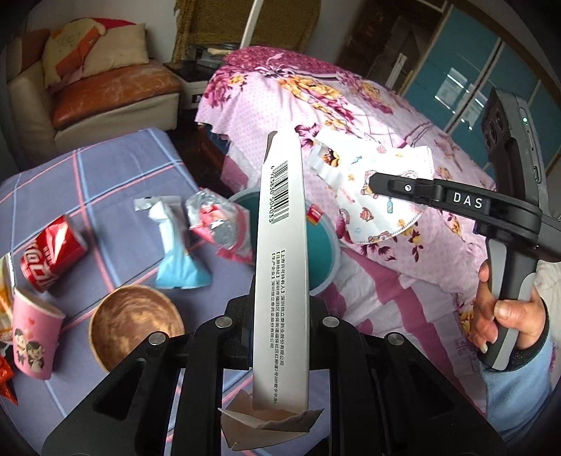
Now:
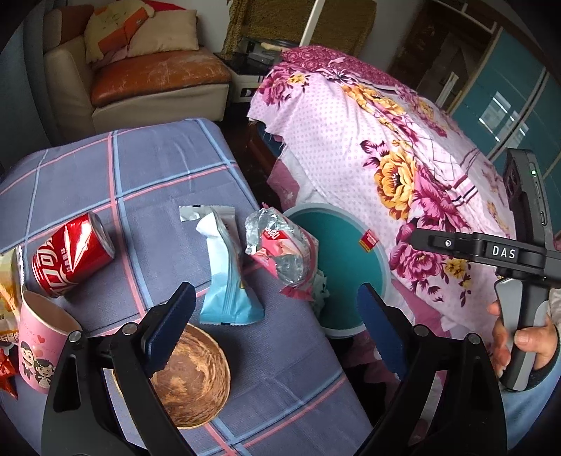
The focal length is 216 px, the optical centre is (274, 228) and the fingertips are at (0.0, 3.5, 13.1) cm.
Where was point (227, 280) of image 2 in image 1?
[173, 250]
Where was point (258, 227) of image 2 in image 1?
[198, 206]
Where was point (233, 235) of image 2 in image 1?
[179, 216]
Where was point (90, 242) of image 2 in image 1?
[67, 236]
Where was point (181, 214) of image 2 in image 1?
[136, 205]
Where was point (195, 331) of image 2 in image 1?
[152, 295]
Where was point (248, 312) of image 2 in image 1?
[195, 276]
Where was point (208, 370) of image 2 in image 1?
[168, 331]
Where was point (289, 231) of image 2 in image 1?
[220, 204]
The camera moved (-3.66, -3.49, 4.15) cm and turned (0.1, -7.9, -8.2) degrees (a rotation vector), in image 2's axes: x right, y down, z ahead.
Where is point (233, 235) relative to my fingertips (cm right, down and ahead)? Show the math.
Same point in image 1: (179, 216)
Lens distortion: small
Without the rotation = (179, 216) rotated by (-0.1, 7.9, 8.2) degrees = (215, 206)
Parallax in y = 206 - 235 = -29 px
Pixels from centre = 206 - 228 = -22 px
Depth = (focal length × move down - pixels from centre × move ahead) / parallax = (216 × (-3.49) - (-22) × 4.15) / (-29) = (-753.84 - (-91.3)) / (-29) = -662.54 / (-29) = 22.8 cm
Right of the camera = (x - centre x) × depth / focal length = (233 - 274) × 22.8 / 216 = -4.3 cm
Down from the camera = (y - centre y) × depth / focal length = (235 - 228) × 22.8 / 216 = 0.7 cm
From the fingertips = (right, down, depth) - fingertips = (-4.3, 0.7, 22.8) - (0.0, 3.5, 13.1) = (-4.3, -2.8, 9.7) cm
Between the fingers? no
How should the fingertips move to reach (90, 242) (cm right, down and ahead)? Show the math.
Same point in image 1: (67, 236)
Lens distortion: too large to triangulate
Estimated depth ≈ 14.6 cm
Right of the camera ≈ -17.1 cm
Down from the camera ≈ 1.3 cm
From the fingertips = (right, down, depth) - fingertips = (-17.1, 1.3, 14.6) - (0.0, 3.5, 13.1) = (-17.1, -2.2, 1.5) cm
Between the fingers? no
